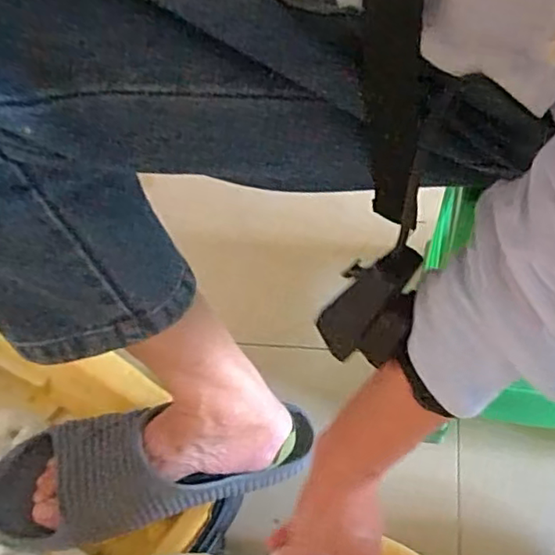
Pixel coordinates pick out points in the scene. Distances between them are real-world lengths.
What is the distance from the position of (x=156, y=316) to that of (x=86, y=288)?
0.047 m

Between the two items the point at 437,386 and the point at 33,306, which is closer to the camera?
the point at 437,386

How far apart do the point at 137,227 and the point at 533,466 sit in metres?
0.461

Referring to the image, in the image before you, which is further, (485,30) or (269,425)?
(269,425)

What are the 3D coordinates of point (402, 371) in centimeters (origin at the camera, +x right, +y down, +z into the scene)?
(6.6, 5.0, 31.1)

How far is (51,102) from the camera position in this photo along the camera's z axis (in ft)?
0.974

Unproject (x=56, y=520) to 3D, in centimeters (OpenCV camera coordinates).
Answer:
(-18.3, 20.6, 51.5)

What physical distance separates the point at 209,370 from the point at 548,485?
37.8 cm

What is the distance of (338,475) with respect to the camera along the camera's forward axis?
343 mm

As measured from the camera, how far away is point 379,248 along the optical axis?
0.835m

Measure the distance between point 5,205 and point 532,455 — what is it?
20.78 inches

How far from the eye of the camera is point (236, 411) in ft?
1.626

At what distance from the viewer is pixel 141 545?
55.5 centimetres

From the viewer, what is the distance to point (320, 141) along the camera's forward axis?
1.156 ft

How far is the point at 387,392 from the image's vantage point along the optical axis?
0.318 meters

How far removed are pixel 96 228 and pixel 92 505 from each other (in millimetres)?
258

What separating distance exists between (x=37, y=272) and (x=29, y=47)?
12.6 centimetres

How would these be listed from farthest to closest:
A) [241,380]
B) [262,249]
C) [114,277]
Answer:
[262,249]
[241,380]
[114,277]

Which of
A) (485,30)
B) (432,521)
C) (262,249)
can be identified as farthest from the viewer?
(262,249)

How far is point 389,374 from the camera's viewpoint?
0.317m

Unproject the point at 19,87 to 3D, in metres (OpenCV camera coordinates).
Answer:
(-0.102, -0.074, 0.288)

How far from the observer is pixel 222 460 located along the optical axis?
52.7 centimetres

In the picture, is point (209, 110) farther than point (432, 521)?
No
